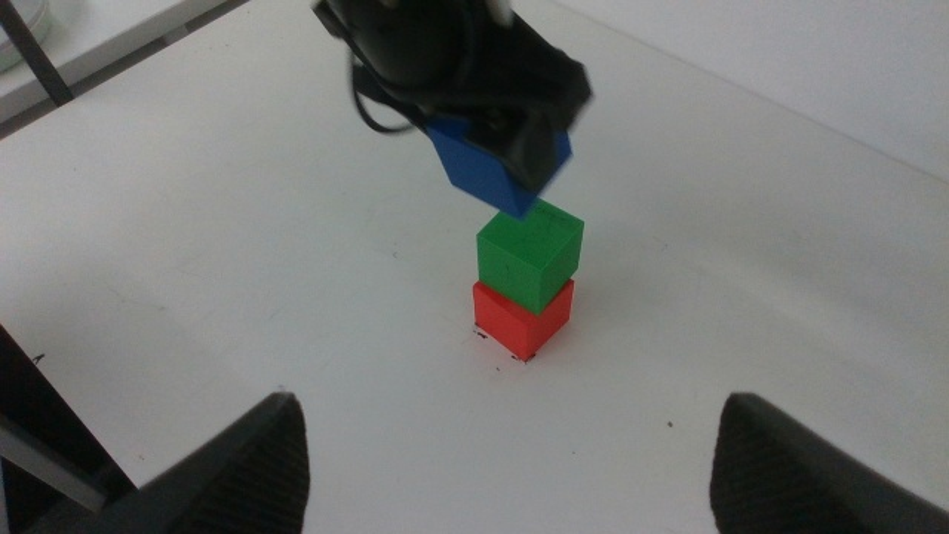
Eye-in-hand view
In the gripper's forward direction, the gap from the tips to the green cube measures 0.28 m.
